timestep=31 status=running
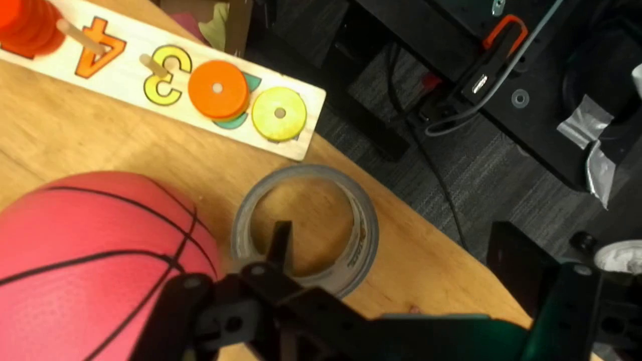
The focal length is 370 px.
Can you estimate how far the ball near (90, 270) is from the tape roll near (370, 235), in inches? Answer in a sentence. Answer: The distance is about 5.8 in.
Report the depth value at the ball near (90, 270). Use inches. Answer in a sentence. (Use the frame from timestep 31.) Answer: The ball near (90, 270) sits about 5.8 in away.
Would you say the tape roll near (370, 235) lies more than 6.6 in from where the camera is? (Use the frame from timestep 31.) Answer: Yes.
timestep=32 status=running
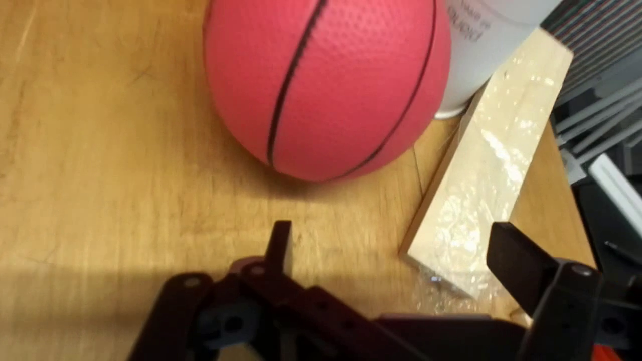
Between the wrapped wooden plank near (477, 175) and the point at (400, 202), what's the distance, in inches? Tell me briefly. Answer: Around 2.1 in, point to point.
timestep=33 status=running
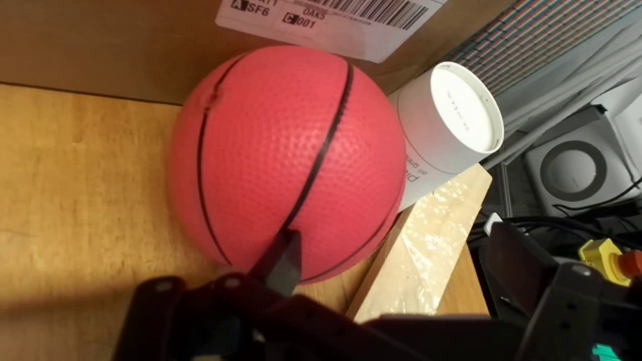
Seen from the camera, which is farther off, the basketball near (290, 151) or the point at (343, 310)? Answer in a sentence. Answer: My answer is the point at (343, 310).
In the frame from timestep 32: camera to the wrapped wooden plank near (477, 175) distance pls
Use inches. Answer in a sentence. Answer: Its depth is about 9.6 in.
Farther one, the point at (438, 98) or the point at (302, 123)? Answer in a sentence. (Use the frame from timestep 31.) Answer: The farther one is the point at (438, 98).
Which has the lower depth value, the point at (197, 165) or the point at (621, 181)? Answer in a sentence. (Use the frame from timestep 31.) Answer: I'd say the point at (197, 165).
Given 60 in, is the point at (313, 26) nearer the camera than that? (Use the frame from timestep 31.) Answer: Yes.
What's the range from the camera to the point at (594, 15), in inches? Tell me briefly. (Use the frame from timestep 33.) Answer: 44.9 in.
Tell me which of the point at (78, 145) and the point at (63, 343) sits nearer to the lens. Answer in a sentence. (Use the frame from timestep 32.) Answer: That's the point at (63, 343).
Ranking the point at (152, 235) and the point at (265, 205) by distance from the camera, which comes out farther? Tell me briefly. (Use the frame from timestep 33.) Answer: the point at (152, 235)
